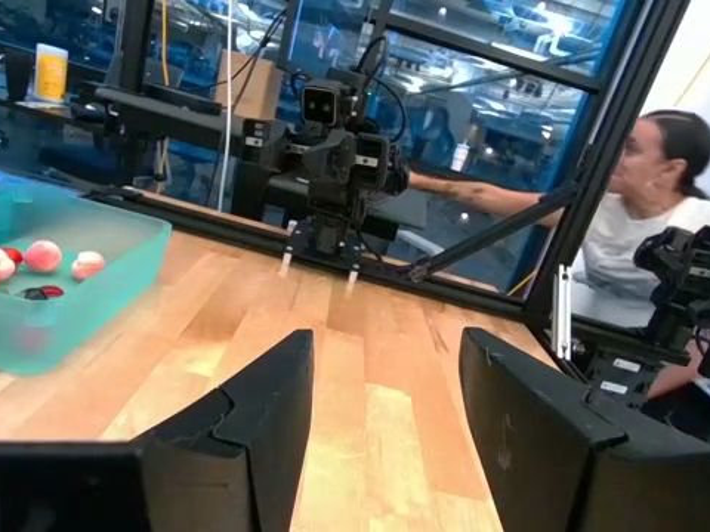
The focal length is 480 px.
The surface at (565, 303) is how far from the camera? 721 mm.
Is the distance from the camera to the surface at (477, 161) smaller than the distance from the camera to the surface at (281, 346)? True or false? False.
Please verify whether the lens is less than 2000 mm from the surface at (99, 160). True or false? False.
